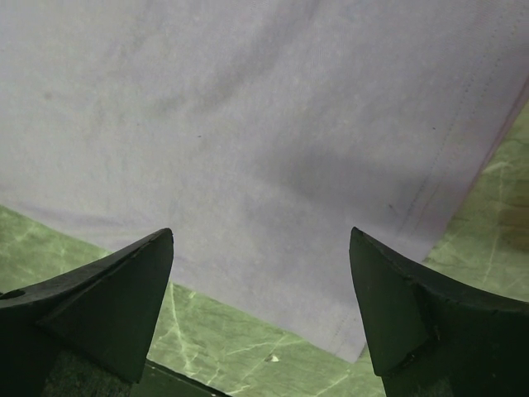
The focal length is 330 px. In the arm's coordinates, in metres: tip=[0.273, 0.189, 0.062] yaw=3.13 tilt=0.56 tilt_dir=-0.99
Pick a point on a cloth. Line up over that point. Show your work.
Cloth: pixel (259, 128)
Spot straight below the gripper: (290, 195)
Offset right in the picture ≈ -0.017 m
Offset up in the picture ≈ 0.039 m
Picture right, in the arm's axes = (cos(yaw), sin(yaw)) = (cos(3.13), sin(3.13)) = (-1.000, 0.012)
Picture up, in the arm's axes = (-sin(yaw), cos(yaw)) = (-0.012, -1.000)
Move = offset right * picture right + offset up * picture up = -0.017 * (-1.000, 0.012) + 0.039 * (-0.012, -1.000) = (0.017, -0.039) m
Goal = tip + move = (0.273, 0.189) + (0.017, -0.039) = (0.290, 0.150) m
Distance to move = sqrt(0.017^2 + (-0.039)^2) = 0.043 m
Lined up before moving (within 0.02 m)? 0.043 >= 0.02, so no
